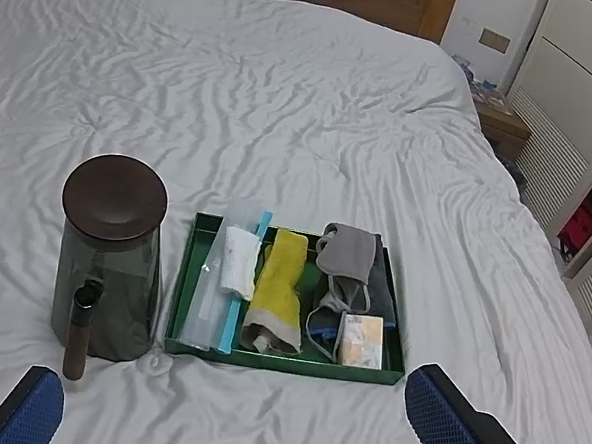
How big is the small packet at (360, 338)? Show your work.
Physical size ≈ 6.5 cm
Opposite edges: (357, 368), (363, 315)
Size in pixels = √((363 - 357)² + (368 - 315)²) = 53 px
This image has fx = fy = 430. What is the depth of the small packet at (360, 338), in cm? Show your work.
Depth = focal length · physical size / size in pixels = 430 · 6.5 / 53 = 52.7 cm
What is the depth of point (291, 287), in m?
0.529
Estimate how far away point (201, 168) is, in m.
0.704
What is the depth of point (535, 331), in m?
0.551
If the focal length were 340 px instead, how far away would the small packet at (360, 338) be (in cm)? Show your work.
Depth = focal length · physical size / size in pixels = 340 · 6.5 / 53 = 41.7 cm
